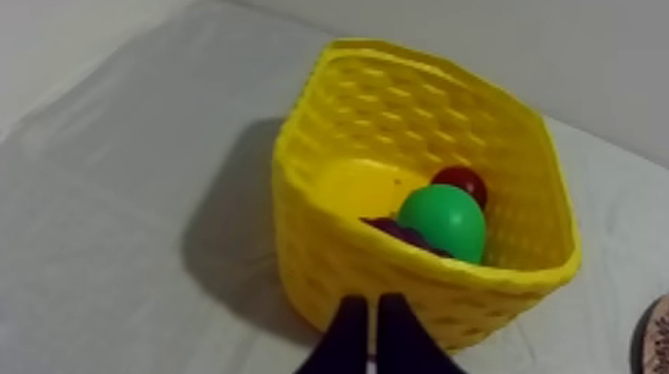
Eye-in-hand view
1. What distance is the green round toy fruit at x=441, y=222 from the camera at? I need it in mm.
342 millimetres
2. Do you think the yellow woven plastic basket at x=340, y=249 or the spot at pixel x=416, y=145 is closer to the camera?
the yellow woven plastic basket at x=340, y=249
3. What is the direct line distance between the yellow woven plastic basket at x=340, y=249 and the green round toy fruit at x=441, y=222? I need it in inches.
4.3 inches
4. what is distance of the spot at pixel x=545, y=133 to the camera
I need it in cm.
38.0 centimetres
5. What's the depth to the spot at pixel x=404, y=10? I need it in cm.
63.5 centimetres
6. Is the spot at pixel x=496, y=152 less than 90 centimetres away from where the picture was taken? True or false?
true
